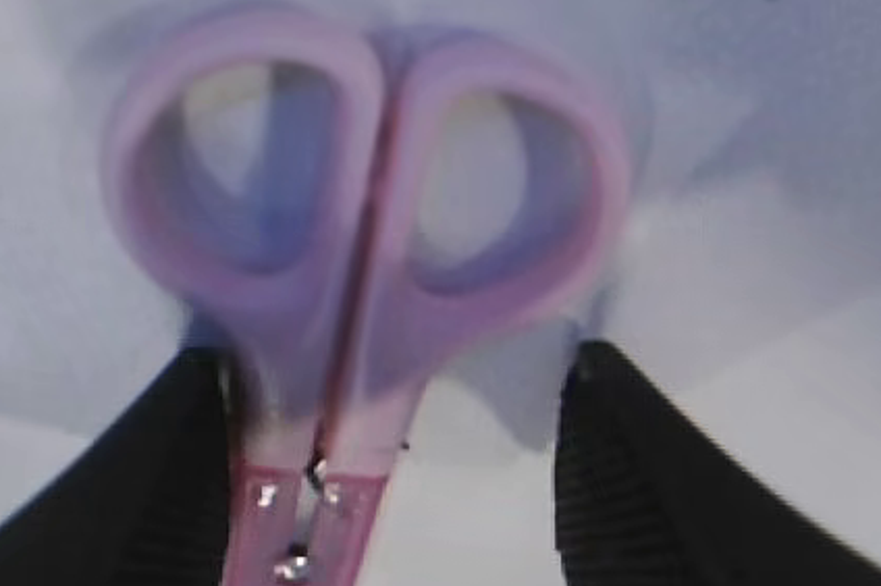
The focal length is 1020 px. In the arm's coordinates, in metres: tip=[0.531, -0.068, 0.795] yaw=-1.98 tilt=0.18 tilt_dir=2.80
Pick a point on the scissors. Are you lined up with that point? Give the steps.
Scissors: at (362, 223)
Going straight down, the gripper lands at: (387, 373)
Gap right in the image ≈ -0.003 m
Gap up in the image ≈ 0.025 m
Image right, in the arm's axes = (cos(yaw), sin(yaw)) = (cos(-1.98), sin(-1.98)) = (-0.398, -0.917)
Image up, in the arm's axes = (-sin(yaw), cos(yaw)) = (0.917, -0.398)
Move = gap right * image right + gap up * image up = -0.003 * (-0.398, -0.917) + 0.025 * (0.917, -0.398) = (0.024, -0.007) m
Target = tip + move = (0.531, -0.068) + (0.024, -0.007) = (0.555, -0.075) m
Distance to move = sqrt(0.024^2 + (-0.007)^2) = 0.025 m
Lined up (within 0.02 m)? 0.025 >= 0.02, so no
